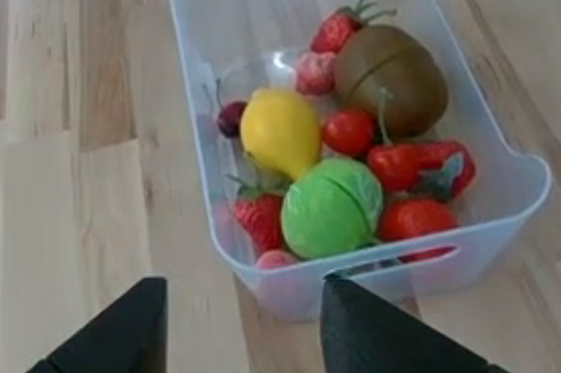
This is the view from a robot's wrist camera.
If the photo were rotated 90 degrees clockwise, which would be further right: the produce seen at (335, 195) or the yellow toy lemon seen at (280, 120)?
A. the yellow toy lemon
B. the produce
Answer: A
If you crop this photo a little at a time from the bottom edge, which of the yellow toy lemon seen at (280, 120) or the produce seen at (335, 195) gets cut off first?
A. the produce
B. the yellow toy lemon
Answer: A
